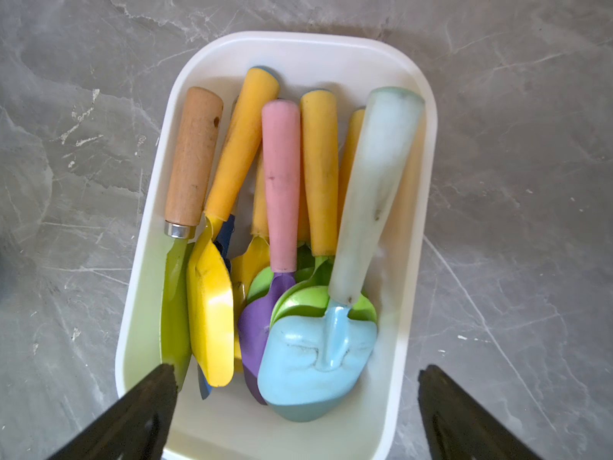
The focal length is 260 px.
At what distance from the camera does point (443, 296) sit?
0.666ft

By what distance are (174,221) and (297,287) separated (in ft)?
0.288

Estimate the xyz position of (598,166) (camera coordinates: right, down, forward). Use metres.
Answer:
(0.216, -0.044, 0.204)

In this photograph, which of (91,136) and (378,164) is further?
(91,136)

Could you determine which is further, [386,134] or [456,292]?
[456,292]

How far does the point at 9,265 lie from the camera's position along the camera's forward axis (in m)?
0.235

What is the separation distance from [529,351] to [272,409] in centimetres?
18.8

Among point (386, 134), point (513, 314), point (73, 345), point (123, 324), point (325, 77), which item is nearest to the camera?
point (386, 134)

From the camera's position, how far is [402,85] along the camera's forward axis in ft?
0.512

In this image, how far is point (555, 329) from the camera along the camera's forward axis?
0.196m

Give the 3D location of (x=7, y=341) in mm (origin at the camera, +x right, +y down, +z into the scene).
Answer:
(-282, 97, 228)

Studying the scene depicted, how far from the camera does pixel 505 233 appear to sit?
0.669 ft

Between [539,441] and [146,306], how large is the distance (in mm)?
284

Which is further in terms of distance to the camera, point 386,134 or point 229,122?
point 229,122

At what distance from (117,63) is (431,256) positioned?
13.08 inches

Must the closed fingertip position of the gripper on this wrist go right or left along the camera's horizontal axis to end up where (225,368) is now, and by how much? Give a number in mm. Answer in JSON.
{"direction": "left", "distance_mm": 47}

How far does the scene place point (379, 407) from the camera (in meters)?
0.145

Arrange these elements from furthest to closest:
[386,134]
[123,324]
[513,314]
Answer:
[513,314] > [123,324] > [386,134]

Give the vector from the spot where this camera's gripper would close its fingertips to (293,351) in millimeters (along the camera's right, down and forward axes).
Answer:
(-3, 17, 59)

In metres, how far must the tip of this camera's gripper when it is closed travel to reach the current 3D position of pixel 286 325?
0.058

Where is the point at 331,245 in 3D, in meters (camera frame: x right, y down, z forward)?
(0.016, 0.009, 0.166)

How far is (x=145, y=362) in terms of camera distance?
0.542 ft

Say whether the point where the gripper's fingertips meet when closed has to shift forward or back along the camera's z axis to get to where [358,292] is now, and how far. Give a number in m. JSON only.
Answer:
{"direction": "forward", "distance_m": 0.051}

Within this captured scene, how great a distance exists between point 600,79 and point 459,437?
0.277 meters

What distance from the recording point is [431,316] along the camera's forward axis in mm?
202

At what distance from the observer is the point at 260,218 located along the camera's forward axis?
0.609ft

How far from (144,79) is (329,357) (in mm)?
281
